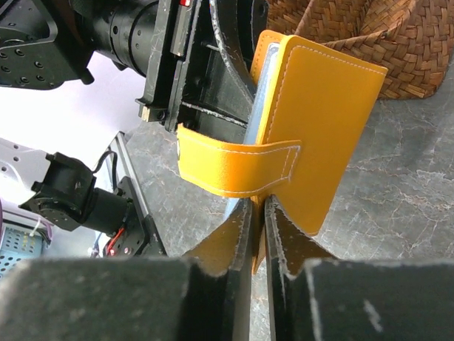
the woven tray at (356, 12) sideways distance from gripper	10.4 centimeters right
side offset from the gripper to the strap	0.8 centimeters left
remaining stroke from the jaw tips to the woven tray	26.4 centimeters
